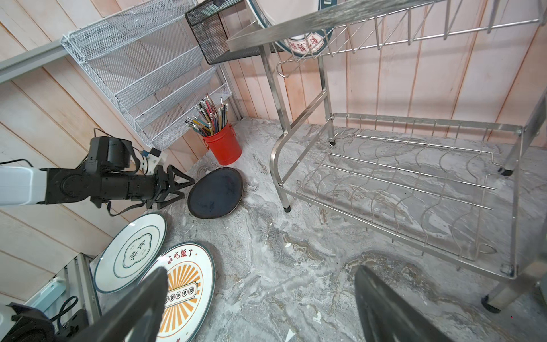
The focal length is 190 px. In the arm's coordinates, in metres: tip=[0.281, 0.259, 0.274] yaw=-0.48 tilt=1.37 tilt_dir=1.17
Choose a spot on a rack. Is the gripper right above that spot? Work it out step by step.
Rack: pixel (399, 177)
Going straight down, the gripper lands: below the picture
Error right in the picture ≈ 0.219 m
Error up in the picture ≈ 0.250 m
Picture right, in the arm's axes = (cos(yaw), sin(yaw)) = (cos(-0.48), sin(-0.48)) = (0.887, -0.462)
Picture up, in the arm's axes = (-sin(yaw), cos(yaw)) = (0.462, 0.887)
Move = error right × picture right + error up × picture up = 0.219 × (0.887, -0.462) + 0.250 × (0.462, 0.887) = (0.310, 0.121) m
New position = tip + move = (0.281, 0.259) + (0.310, 0.121) = (0.591, 0.380) m
Length of the move = √(0.310² + 0.121²) = 0.333 m
Lined up (within 0.02 m)? 0.333 ≥ 0.02, so no
